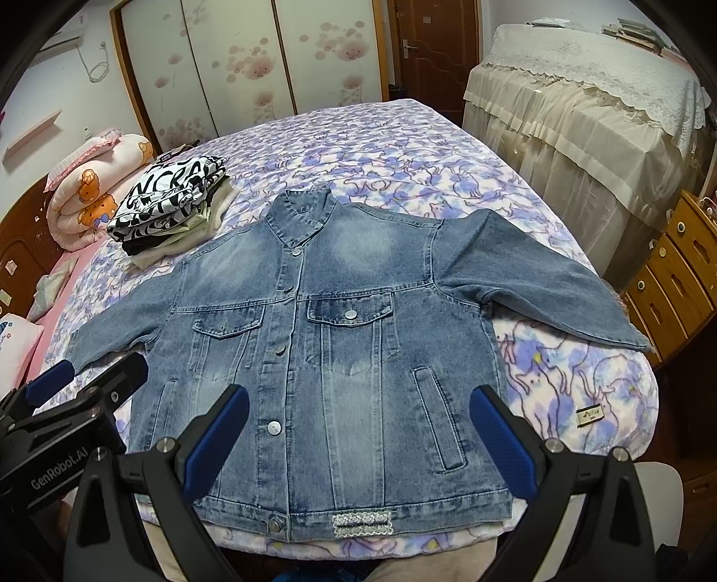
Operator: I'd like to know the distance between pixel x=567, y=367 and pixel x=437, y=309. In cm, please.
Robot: Best guess: 20.9 cm.
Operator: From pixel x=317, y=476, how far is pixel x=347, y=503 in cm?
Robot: 4.6 cm
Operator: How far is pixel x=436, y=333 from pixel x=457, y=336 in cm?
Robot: About 2.8 cm.
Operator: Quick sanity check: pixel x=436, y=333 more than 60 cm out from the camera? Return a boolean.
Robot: false
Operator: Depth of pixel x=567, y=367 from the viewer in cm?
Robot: I'd say 28.8 cm.
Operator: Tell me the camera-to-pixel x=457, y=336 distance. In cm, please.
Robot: The depth is 34.2 cm.
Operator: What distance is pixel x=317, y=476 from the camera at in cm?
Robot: I'd estimate 26.0 cm.
